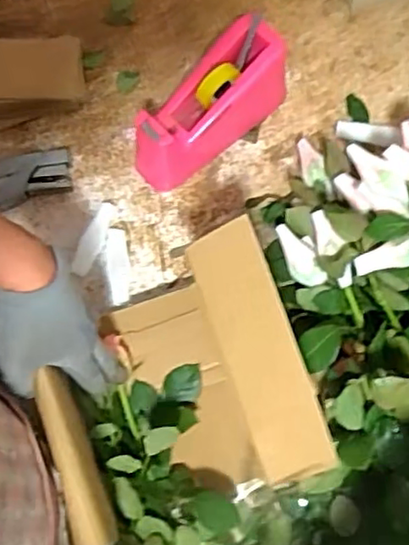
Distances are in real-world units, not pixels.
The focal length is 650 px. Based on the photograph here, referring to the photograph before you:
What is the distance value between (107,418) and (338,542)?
0.254m

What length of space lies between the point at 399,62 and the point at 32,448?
0.600 meters

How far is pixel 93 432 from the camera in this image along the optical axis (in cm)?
63.4

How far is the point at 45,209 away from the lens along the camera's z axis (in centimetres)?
75.8

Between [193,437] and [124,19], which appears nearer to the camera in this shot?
[193,437]

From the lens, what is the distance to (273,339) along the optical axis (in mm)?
523

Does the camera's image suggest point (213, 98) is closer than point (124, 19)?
Yes

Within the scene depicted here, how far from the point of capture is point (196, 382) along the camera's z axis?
679 mm

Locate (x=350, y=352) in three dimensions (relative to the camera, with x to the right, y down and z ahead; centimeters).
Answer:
(13.7, 7.4, 60.7)

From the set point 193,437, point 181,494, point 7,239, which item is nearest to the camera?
point 7,239

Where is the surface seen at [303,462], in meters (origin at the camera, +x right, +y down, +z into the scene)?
(0.075, 0.143, 0.497)

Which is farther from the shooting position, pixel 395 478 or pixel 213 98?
pixel 213 98

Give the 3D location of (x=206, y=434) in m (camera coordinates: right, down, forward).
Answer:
(0.002, 0.164, 0.673)

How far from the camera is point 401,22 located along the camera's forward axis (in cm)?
80.2

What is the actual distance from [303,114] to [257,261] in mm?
311

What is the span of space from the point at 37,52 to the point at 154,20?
0.152 meters

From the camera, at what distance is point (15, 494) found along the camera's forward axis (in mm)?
463

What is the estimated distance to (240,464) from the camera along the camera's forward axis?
65.9 cm

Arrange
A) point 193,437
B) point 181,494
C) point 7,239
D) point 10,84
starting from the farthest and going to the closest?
point 10,84 → point 193,437 → point 181,494 → point 7,239

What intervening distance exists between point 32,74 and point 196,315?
345 mm

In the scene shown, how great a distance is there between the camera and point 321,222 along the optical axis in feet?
2.171

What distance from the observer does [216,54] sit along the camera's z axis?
68.9cm

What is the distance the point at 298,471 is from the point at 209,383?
199mm
